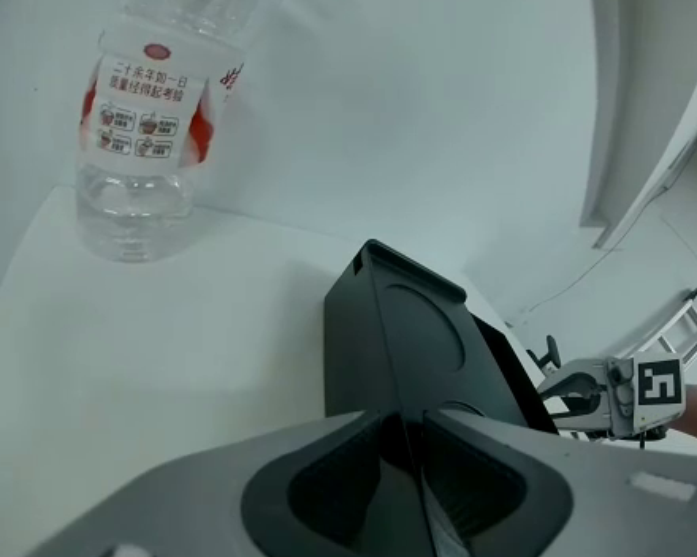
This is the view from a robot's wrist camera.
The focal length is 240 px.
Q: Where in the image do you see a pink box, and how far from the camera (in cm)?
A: This photo doesn't show any pink box.
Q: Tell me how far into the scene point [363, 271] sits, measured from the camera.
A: Depth: 17.1cm.
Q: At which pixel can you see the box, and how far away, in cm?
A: [409, 323], 15.1cm
